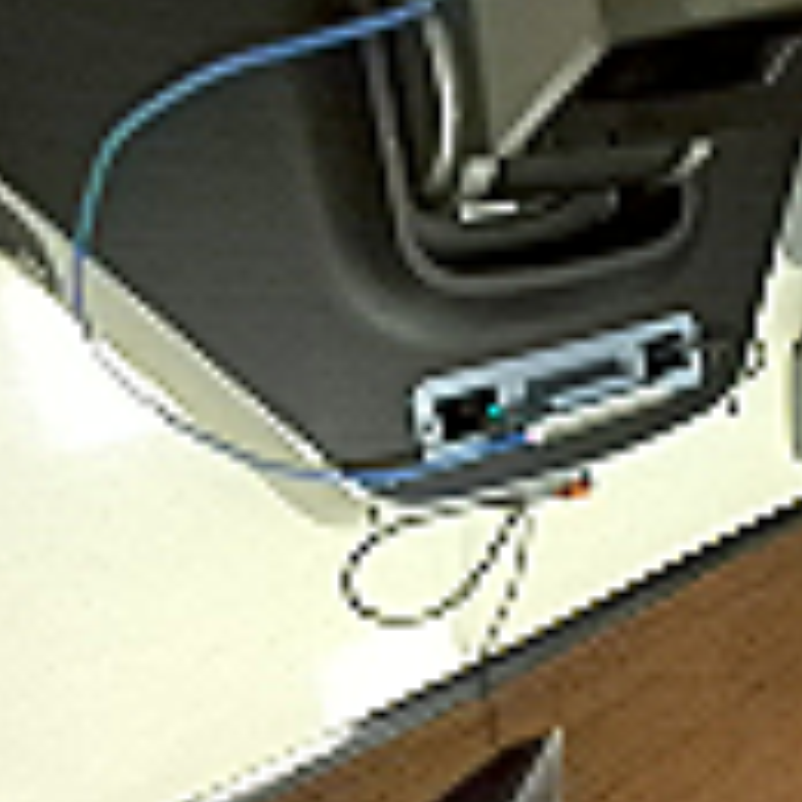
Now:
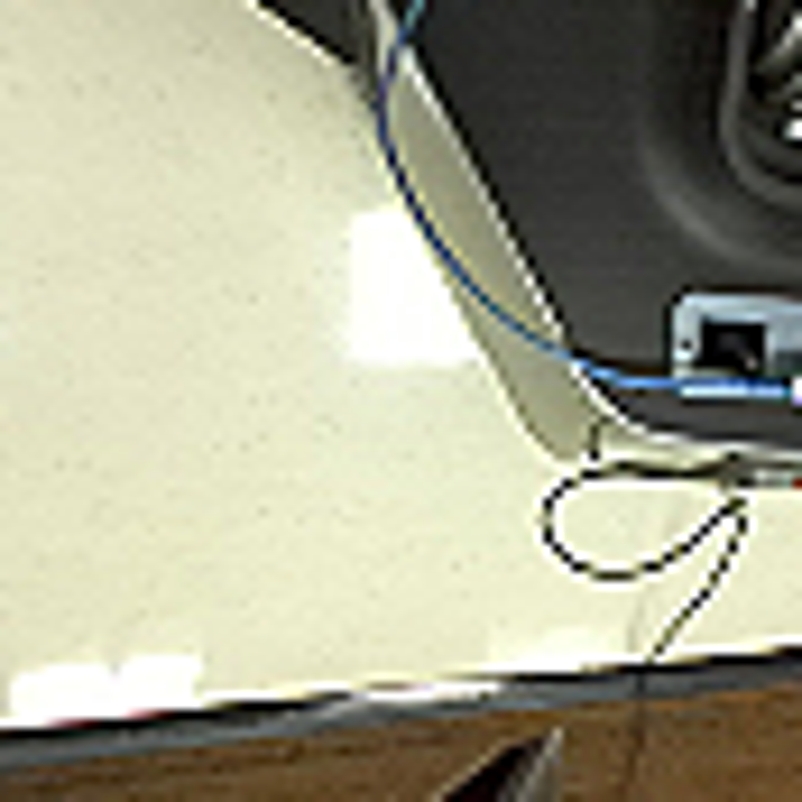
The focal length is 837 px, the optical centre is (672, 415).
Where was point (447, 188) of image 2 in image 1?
[166, 359]
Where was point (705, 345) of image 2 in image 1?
[446, 421]
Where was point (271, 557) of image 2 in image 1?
[75, 708]
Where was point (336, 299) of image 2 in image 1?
[55, 443]
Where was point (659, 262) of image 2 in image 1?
[384, 367]
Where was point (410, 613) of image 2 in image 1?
[240, 704]
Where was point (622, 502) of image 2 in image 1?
[412, 532]
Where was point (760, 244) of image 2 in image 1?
[465, 327]
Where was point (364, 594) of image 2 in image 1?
[186, 705]
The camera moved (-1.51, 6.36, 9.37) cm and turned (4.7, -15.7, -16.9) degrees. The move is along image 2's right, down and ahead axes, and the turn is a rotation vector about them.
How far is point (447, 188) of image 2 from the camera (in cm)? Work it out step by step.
Same point in image 1: (166, 359)
Lens distortion: small
With the camera's turn undone = (166, 359) rotated by (-4.7, 15.7, 16.9) degrees = (463, 333)
Parallax in y = 333 − 188 = 145 px
Pixels from centre = 333 − 415 = -82 px
Depth = (focal length × move down − pixels from centre × move ahead) / parallax = (837 × 6.36 − (-82) × 9.37) / 145 = (5323.32 − (-768.34)) / 145 = 6091.66 / 145 = 42.0 cm
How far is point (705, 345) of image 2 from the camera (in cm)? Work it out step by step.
Same point in image 1: (446, 421)
Lens distortion: small
With the camera's turn undone = (446, 421) rotated by (-4.7, 15.7, 16.9) degrees = (675, 457)
Parallax in y = 457 − 345 = 112 px
Pixels from centre = 457 − 415 = 42 px
Depth = (focal length × move down − pixels from centre × move ahead) / parallax = (837 × 6.36 − 42 × 9.37) / 112 = (5323.32 − 393.54) / 112 = 4929.78 / 112 = 44.0 cm
